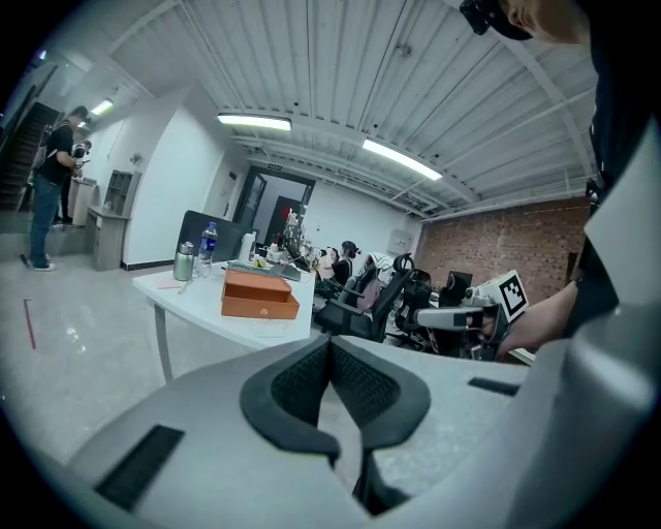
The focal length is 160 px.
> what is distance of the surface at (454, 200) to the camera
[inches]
107.5 inches
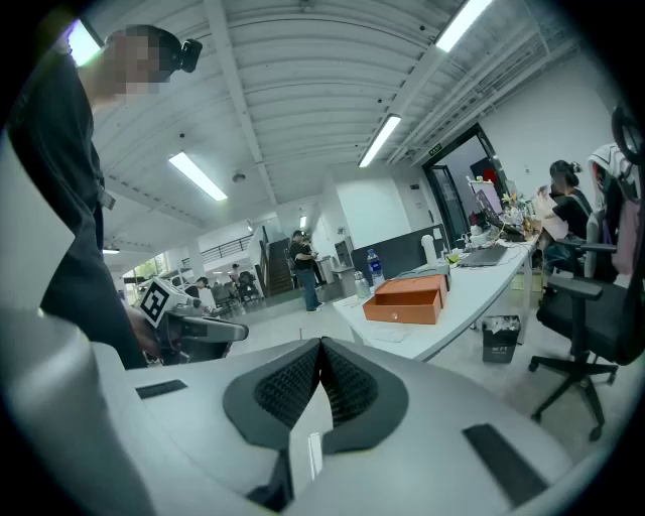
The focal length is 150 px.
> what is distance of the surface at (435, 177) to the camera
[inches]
131.8 inches
